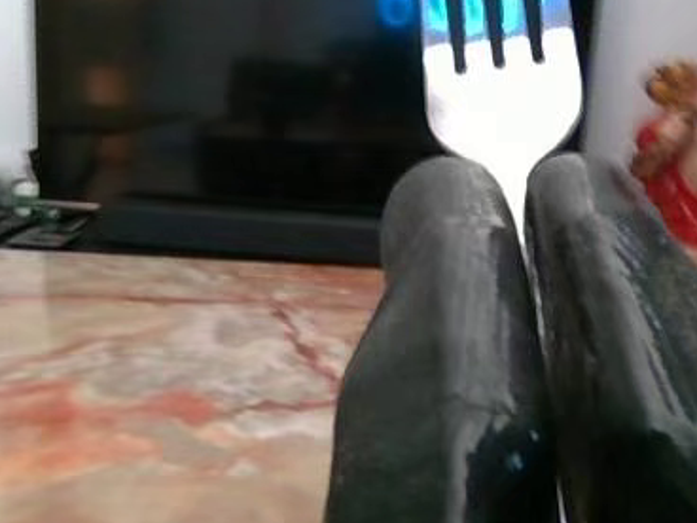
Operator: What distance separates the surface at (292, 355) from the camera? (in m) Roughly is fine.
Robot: about 0.65 metres
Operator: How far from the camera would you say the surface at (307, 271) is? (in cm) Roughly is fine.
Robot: about 88 centimetres
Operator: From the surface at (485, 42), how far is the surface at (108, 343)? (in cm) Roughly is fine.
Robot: about 60 centimetres
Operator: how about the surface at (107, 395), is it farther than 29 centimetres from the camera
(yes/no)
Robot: yes
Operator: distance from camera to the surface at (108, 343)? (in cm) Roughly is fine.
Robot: about 66 centimetres
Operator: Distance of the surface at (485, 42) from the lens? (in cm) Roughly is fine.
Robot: about 12 centimetres
